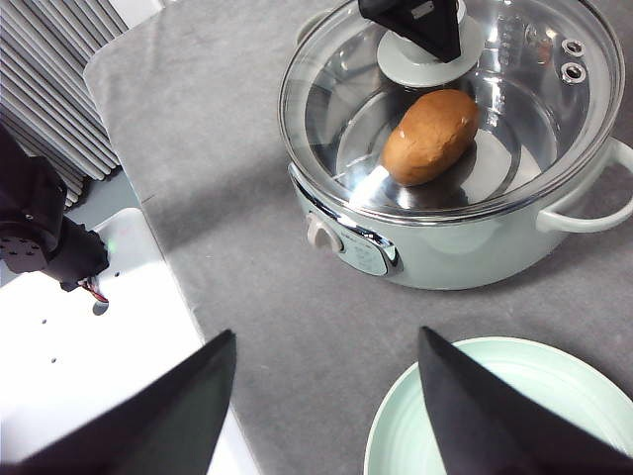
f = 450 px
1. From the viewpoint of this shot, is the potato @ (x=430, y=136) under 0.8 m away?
yes
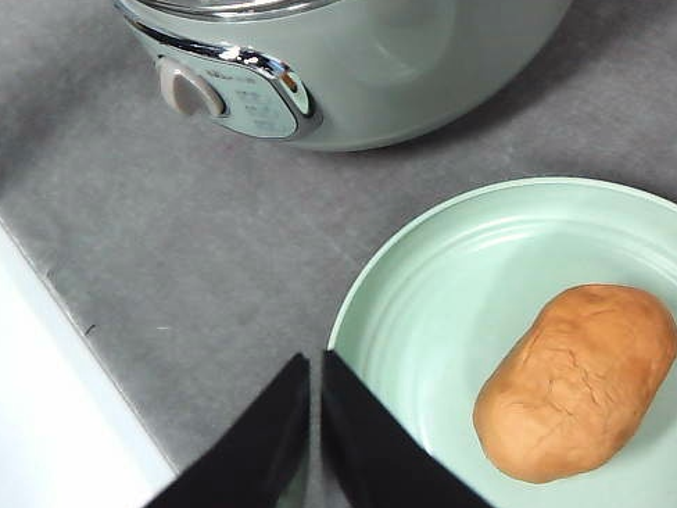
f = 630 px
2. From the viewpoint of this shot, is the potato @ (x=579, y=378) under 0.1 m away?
no
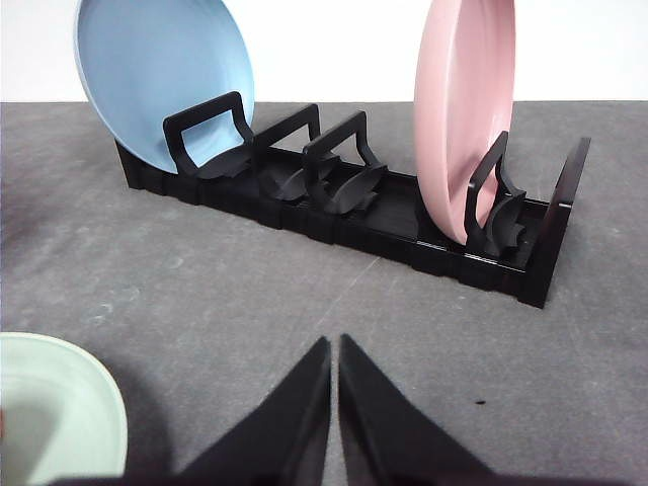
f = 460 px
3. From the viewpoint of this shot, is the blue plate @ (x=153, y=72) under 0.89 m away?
yes
